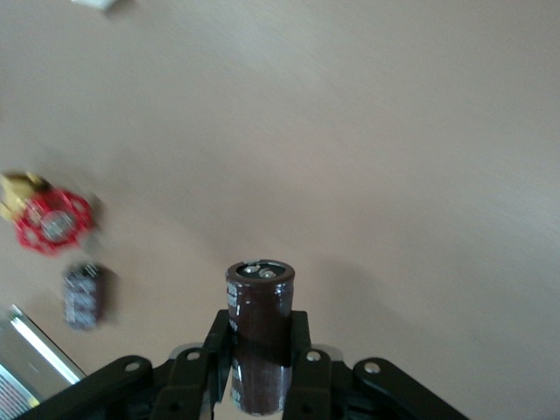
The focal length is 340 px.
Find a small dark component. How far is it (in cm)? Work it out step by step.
Location: (82, 296)
Endpoints: (79, 329), (87, 262)
Size in pixels = √((87 - 79)² + (329 - 262)²) = 67 px
True size ≈ 5.4 cm
Depth = focal length · true size / size in pixels = 340 · 5.4 / 67 = 27.4 cm
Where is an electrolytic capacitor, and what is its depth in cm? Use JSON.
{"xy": [258, 311], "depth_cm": 13.8}
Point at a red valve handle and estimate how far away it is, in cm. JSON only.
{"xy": [52, 220], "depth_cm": 24.2}
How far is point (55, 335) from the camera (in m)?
0.32
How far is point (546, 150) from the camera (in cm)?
19.2
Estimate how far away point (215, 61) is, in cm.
22.5
